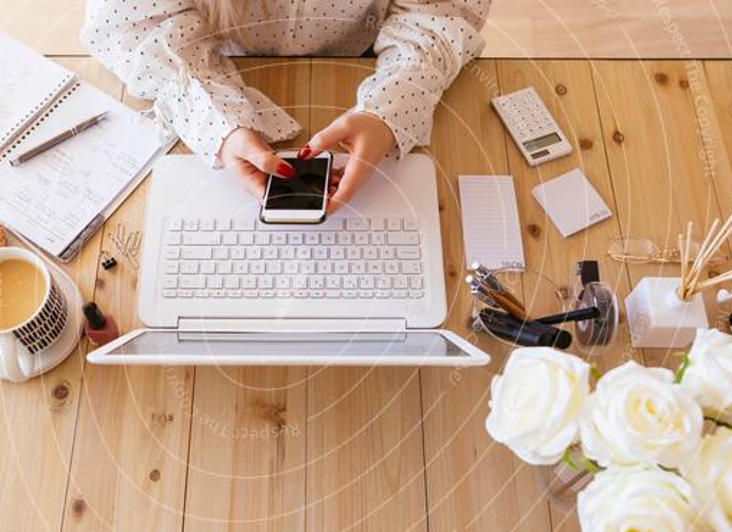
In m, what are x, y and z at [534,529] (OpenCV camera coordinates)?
(0.19, 0.30, 0.81)

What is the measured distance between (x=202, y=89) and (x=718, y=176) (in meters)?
0.73

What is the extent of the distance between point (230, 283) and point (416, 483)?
1.09 feet

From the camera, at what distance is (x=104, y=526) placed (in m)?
0.76

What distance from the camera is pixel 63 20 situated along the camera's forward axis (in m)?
1.96

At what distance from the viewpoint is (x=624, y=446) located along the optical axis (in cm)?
55

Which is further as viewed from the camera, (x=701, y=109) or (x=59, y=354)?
(x=701, y=109)

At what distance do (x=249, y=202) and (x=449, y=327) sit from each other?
31cm

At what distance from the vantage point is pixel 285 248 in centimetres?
92

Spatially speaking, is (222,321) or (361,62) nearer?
(222,321)

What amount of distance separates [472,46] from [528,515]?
671 millimetres

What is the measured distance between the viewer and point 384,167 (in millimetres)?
1002

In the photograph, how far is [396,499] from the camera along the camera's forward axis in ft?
2.67

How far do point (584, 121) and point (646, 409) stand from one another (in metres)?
0.63

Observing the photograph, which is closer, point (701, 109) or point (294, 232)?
point (294, 232)

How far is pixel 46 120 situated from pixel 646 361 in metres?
0.87

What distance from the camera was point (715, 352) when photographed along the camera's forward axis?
592 mm

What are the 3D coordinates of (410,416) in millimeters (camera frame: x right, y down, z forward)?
(53, 183, 863)

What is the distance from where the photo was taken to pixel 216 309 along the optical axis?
0.87m

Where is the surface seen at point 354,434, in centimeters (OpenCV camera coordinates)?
(-1, 20, 85)

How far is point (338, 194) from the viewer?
0.93m
